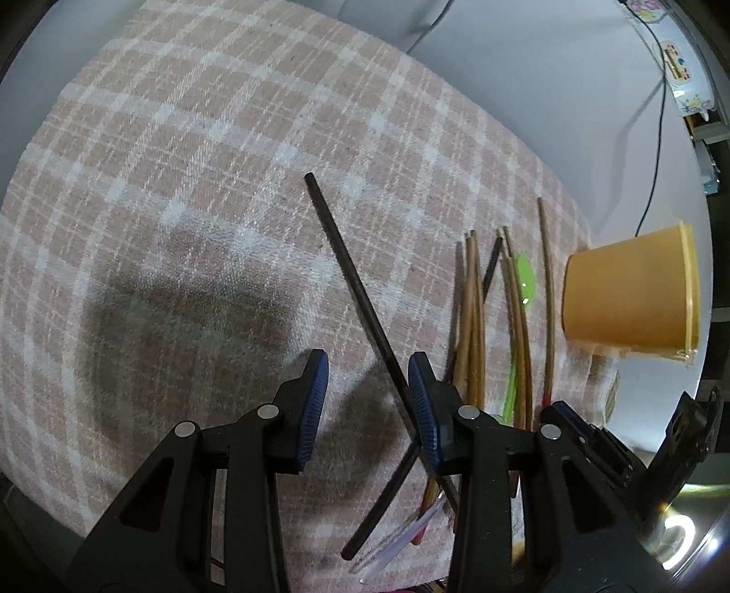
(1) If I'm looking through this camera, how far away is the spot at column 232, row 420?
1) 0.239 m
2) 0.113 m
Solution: 2
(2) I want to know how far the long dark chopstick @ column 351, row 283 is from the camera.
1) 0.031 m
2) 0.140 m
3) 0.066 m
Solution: 2
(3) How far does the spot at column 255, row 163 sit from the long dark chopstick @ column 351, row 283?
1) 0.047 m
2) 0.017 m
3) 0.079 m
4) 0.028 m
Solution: 3
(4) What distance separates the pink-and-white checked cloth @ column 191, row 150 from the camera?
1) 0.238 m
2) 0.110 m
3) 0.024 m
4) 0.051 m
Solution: 2
